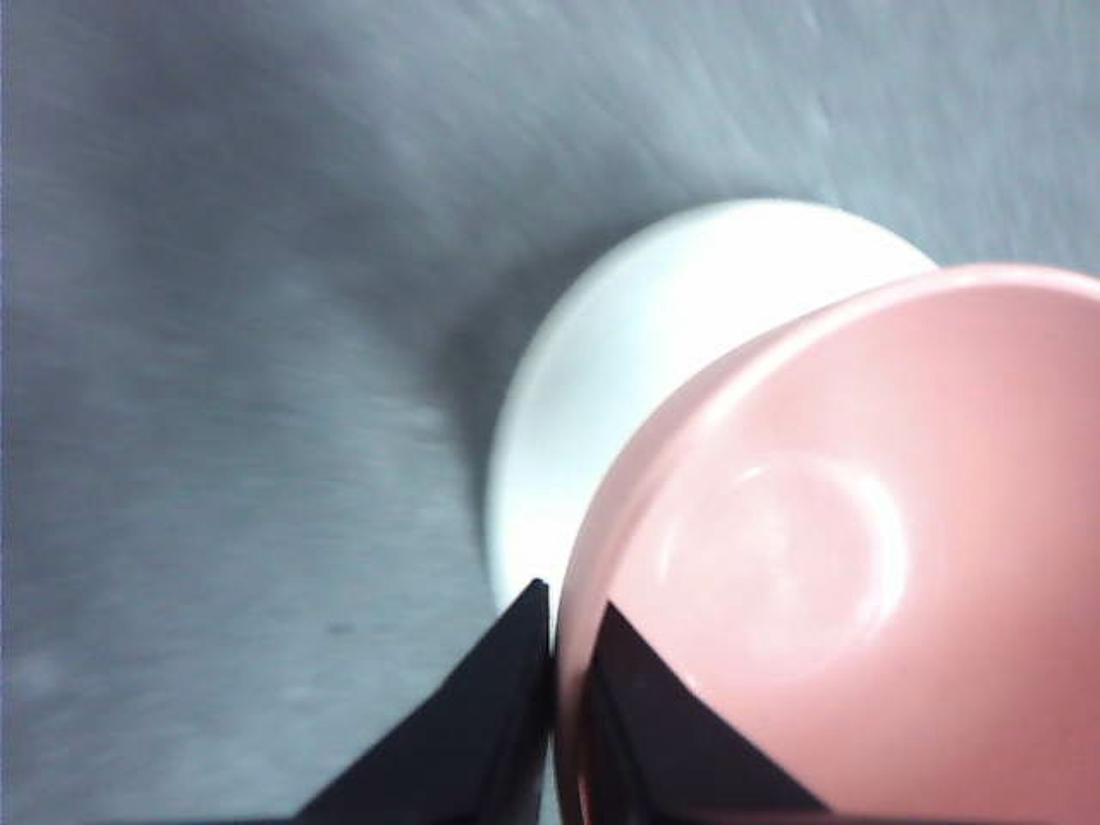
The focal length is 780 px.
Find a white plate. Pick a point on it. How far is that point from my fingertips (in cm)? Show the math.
Where the fingertips would meet: at (569, 601), depth ≈ 12.3 cm
White plate: at (715, 274), depth ≈ 27.0 cm
Forward = object depth - fingertip depth = 27.0 - 12.3 = 14.7 cm
Right of the fingertips ≈ 5.2 cm
Down from the fingertips ≈ -7.8 cm
Distance = sqrt(forward^2 + right^2 + down^2) = sqrt(14.7^2 + 5.2^2 + (-7.8)^2) = 17.4 cm
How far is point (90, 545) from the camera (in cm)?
22.4
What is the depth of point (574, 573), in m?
0.106
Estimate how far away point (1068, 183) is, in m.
0.330
